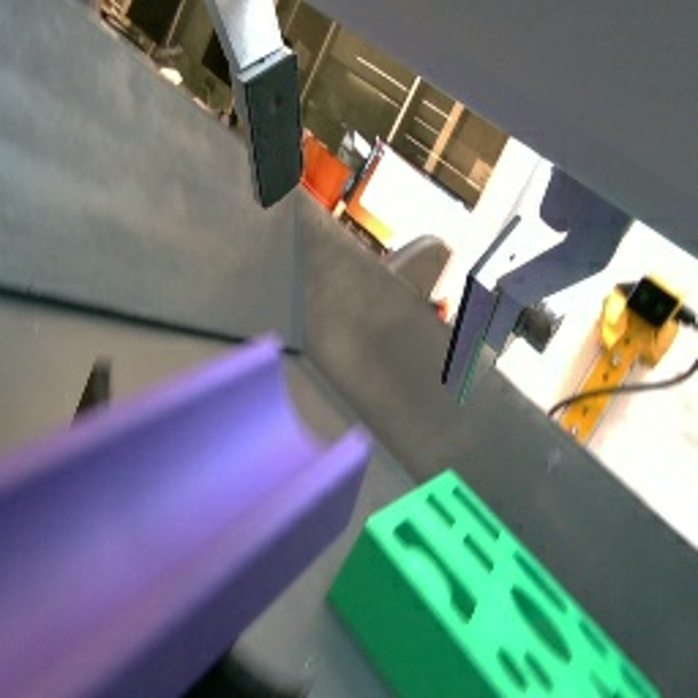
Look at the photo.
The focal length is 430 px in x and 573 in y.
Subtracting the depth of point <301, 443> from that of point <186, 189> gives 28 cm.
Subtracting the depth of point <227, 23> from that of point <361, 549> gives 14 cm.
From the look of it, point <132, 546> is 12 cm from the camera.
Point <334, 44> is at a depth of 497 cm.
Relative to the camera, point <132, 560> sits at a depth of 12 cm.
